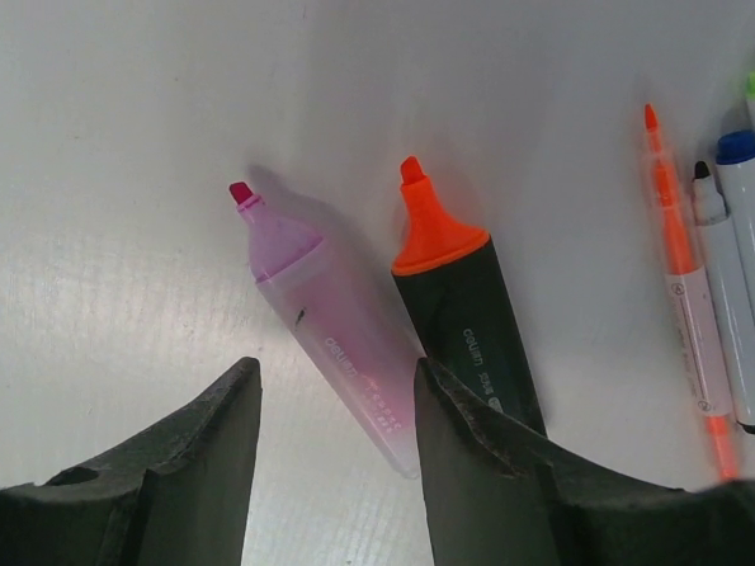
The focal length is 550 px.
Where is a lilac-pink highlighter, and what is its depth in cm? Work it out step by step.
Location: (363, 354)
Edge pixels: (302, 346), (371, 294)
Size in the image = √((371 - 302)² + (346 - 294)²) = 86 px
Real size ≈ 2.4 cm
Depth = focal length · real size / size in the image = 550 · 2.4 / 86 = 15.3 cm
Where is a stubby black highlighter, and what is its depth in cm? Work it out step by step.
Location: (444, 269)
Edge pixels: (410, 315), (505, 286)
Size in the image = √((505 - 410)² + (315 - 286)²) = 99 px
Real size ≈ 2.6 cm
Depth = focal length · real size / size in the image = 550 · 2.6 / 99 = 14.4 cm
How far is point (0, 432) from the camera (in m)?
0.18
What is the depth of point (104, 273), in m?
0.16
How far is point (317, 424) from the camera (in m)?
0.17
